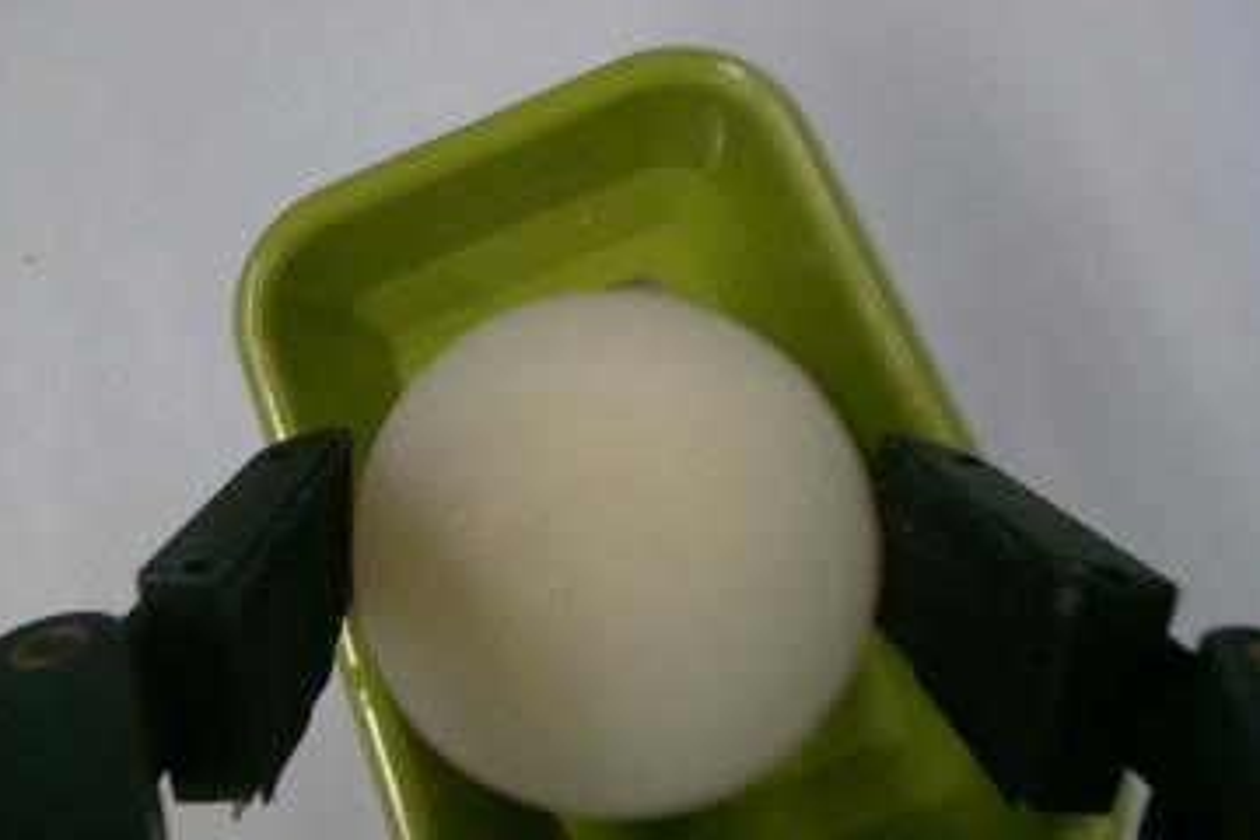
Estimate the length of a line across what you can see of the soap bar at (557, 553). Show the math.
Actual size ≈ 5.5 cm
Endpoints: (355, 553), (876, 553)
Size in the image = 876 - 355 = 521 px
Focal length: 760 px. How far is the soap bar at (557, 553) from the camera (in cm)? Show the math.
Depth = focal length * actual size / size in the image = 760 * 5.5 / 521 = 8.0 cm
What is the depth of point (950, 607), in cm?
7.5
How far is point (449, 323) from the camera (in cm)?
14.1
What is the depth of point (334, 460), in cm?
8.2
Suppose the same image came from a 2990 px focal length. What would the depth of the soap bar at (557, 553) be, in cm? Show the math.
Depth = focal length * actual size / size in the image = 2990 * 5.5 / 521 = 31.6 cm
